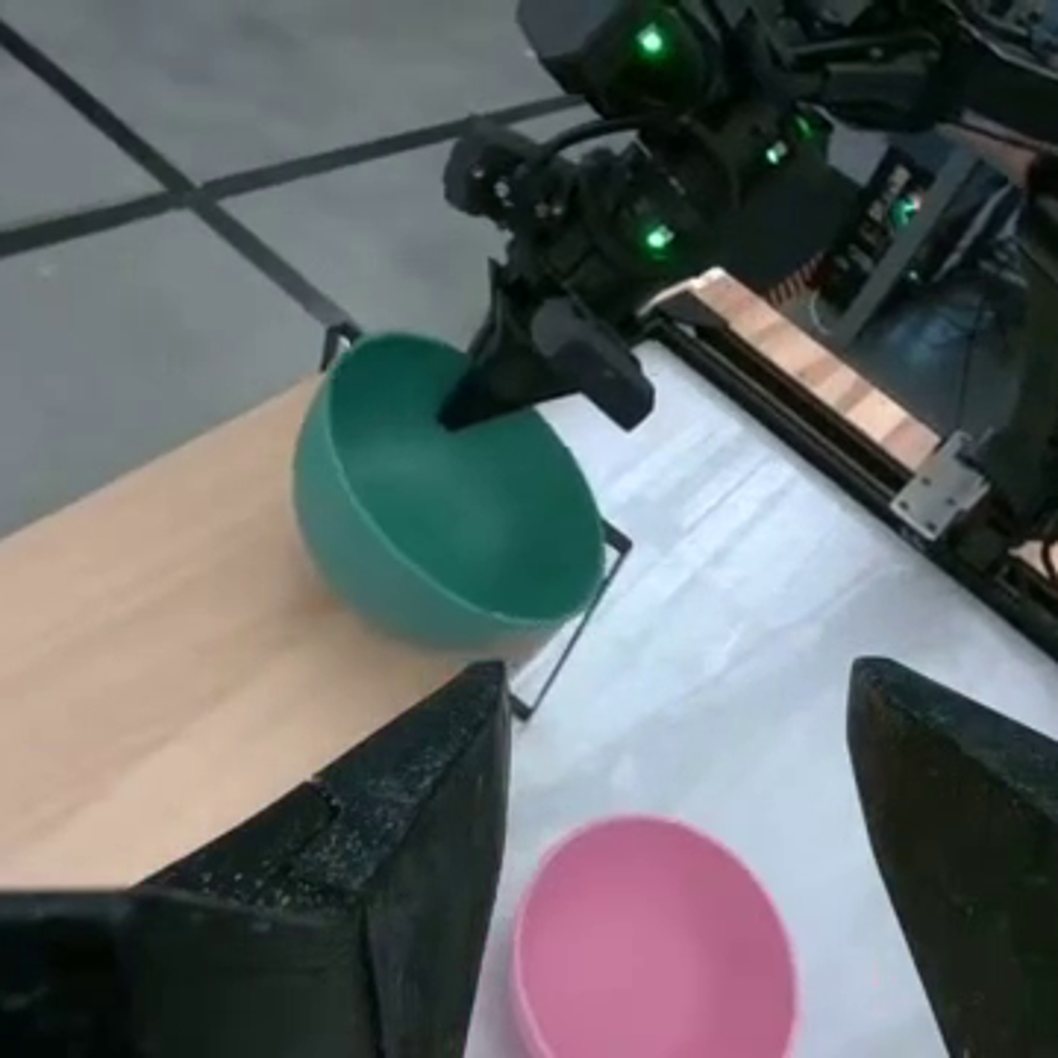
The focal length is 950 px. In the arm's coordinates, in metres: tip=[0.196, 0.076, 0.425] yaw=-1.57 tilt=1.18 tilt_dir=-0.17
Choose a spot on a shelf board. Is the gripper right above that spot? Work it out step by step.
Shelf board: at (1, 706)
Spot straight below the gripper: below the picture
Error right in the picture ≈ -0.140 m
Error up in the picture ≈ 0.138 m
Picture right, in the arm's axes = (cos(yaw), sin(yaw)) = (cos(-1.57), sin(-1.57)) = (0.001, -1.000)
Picture up, in the arm's axes = (-sin(yaw), cos(yaw)) = (1.000, 0.001)
Move = error right × picture right + error up × picture up = -0.140 × (0.001, -1.000) + 0.138 × (1.000, 0.001) = (0.138, 0.140) m
Target = tip + move = (0.196, 0.076) + (0.138, 0.140) = (0.334, 0.216) m
Distance to move = √(0.138² + 0.140²) = 0.197 m
Lined up (within 0.02 m)? 0.197 ≥ 0.02, so no
